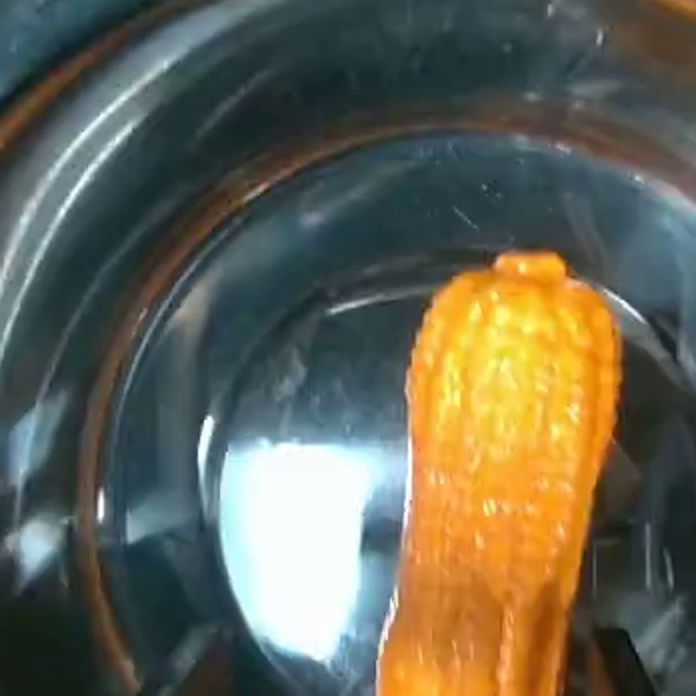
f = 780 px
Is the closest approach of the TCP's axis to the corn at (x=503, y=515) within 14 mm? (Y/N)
N.
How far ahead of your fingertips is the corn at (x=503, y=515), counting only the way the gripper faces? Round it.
1 cm.
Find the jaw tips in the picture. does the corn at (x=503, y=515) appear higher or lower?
Higher.
